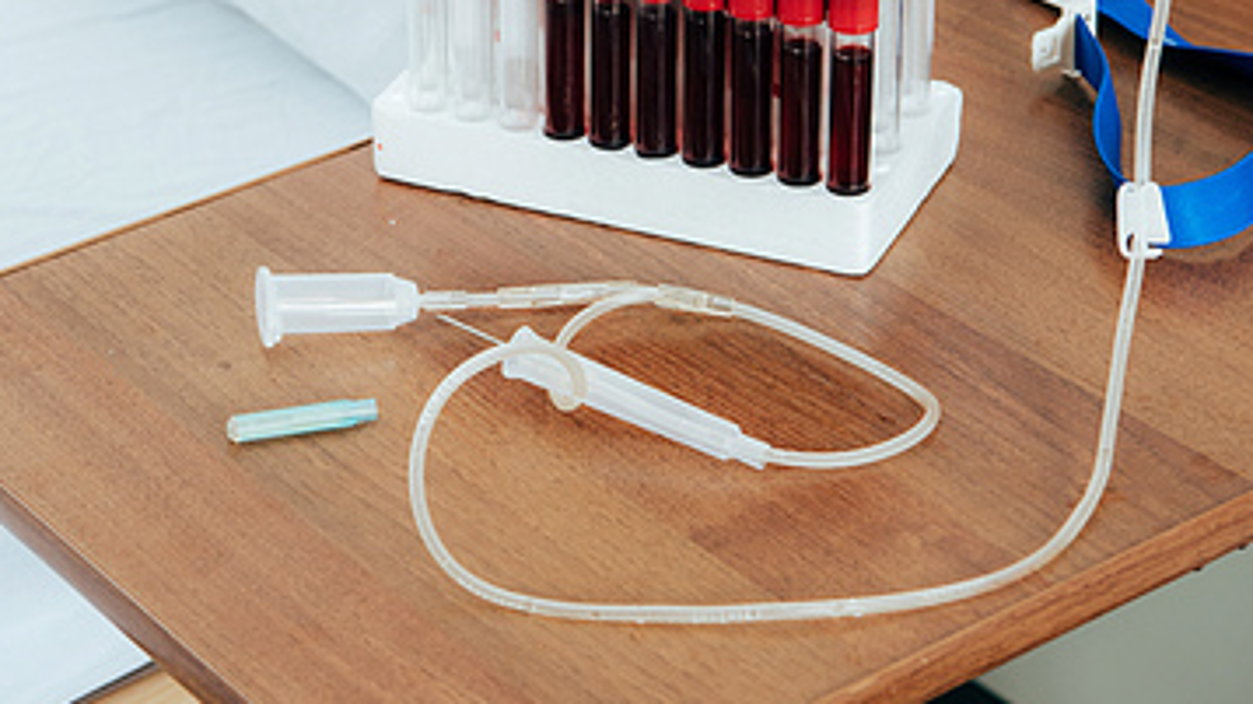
Give an estimate of the distance between the test tube rack at [673, 187] and the blood test tube at [894, 26]. [inches]
Answer:
The distance is about 3.2 inches.
In three-dimensional space, how far apart are the spot at [131, 418] and the spot at [694, 176]? [inches]
Answer:
Best guess: 7.3 inches.
Tell me the distance from the camera to the blood test tube at [894, 26]. [inches]
Answer:
It's about 34.2 inches away.
Kindly provide the distance between the spot at [743, 586] and the spot at [509, 422]. [inches]
Answer:
Best guess: 3.7 inches.
